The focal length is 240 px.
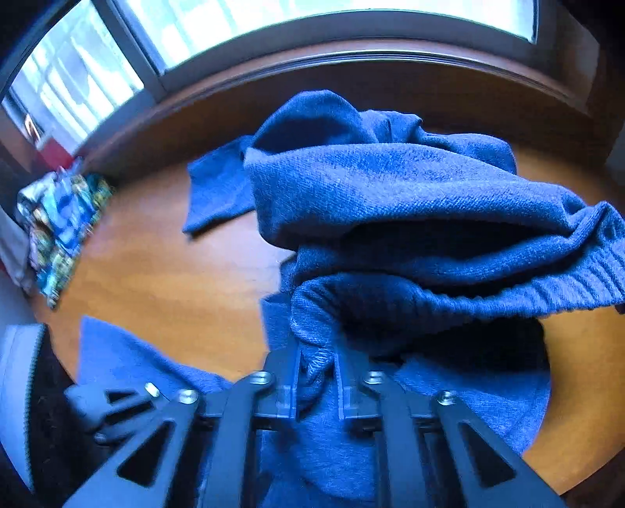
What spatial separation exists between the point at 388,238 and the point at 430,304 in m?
0.030

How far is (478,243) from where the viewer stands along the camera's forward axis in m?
0.077

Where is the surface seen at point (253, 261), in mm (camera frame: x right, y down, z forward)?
(-51, -3, 200)

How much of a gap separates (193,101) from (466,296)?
1.221ft

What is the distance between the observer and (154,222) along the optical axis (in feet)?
0.889

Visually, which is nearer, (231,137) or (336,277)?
(336,277)

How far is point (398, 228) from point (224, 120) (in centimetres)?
31.9

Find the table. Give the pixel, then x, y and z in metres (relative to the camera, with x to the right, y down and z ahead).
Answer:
[176,293], at (-0.137, 0.028, 0.211)

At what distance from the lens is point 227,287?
19.7 centimetres

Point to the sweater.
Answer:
[391, 188]

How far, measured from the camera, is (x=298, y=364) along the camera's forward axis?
84 millimetres

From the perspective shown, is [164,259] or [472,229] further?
[164,259]

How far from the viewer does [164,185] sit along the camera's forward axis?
0.985 ft

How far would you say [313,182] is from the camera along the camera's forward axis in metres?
0.082

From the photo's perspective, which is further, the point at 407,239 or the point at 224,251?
the point at 224,251

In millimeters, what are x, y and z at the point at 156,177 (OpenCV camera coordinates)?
(-263, -146, 322)

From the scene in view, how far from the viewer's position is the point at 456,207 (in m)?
0.068

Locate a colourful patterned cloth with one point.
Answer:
(63, 219)

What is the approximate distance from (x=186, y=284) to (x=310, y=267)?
0.171 metres

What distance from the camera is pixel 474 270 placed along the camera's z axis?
0.076 metres
